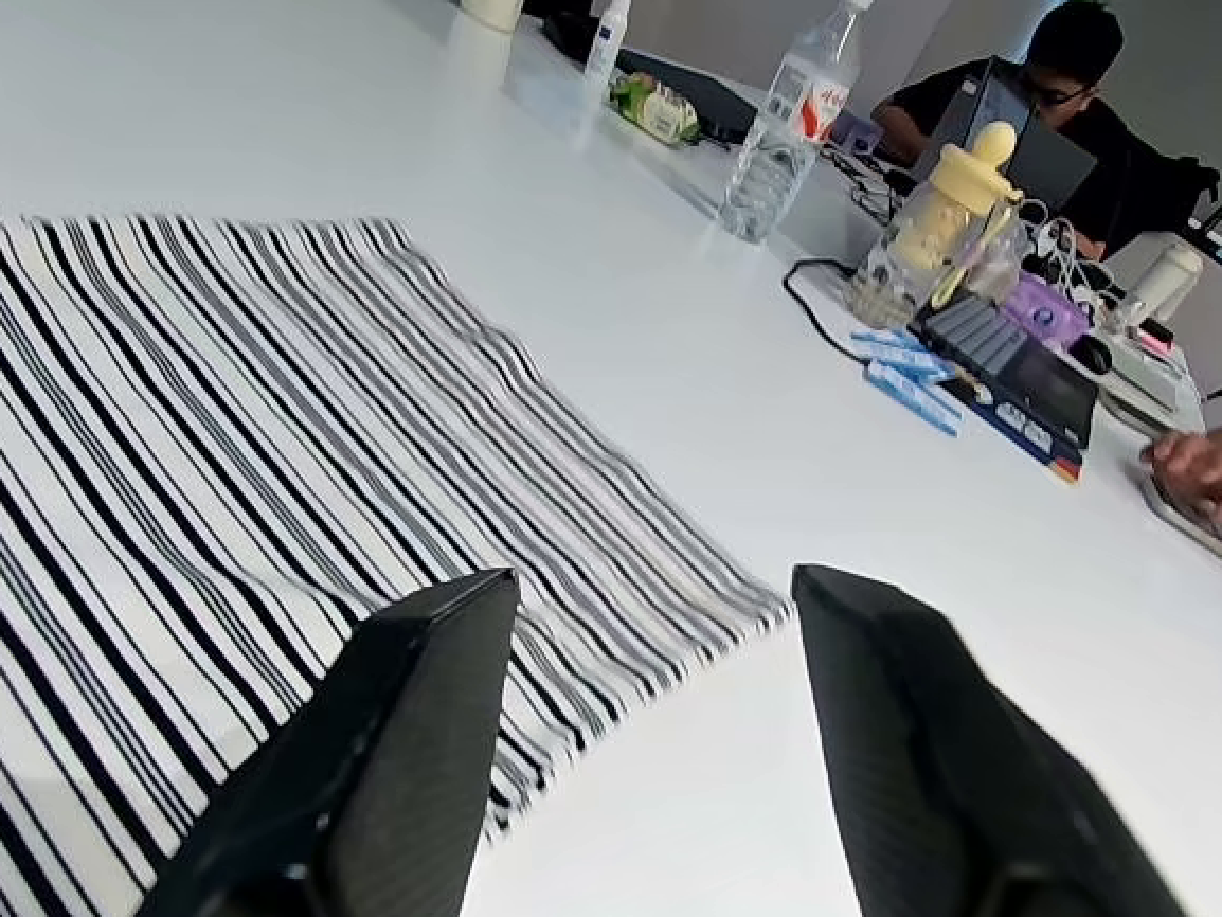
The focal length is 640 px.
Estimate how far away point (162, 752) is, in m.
0.173
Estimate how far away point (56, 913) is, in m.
0.144
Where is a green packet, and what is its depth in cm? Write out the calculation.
Position in the image: (640, 98)
Edges: (614, 81), (698, 135)
Size in pixels = √((698 − 614)² + (135 − 81)²) = 100 px
Real size ≈ 11.5 cm
Distance from the camera = focal length × real size / size in pixels = 640 × 11.5 / 100 = 73.6 cm
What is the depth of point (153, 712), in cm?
17.7
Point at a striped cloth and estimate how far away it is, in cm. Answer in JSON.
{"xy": [259, 426], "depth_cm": 25.5}
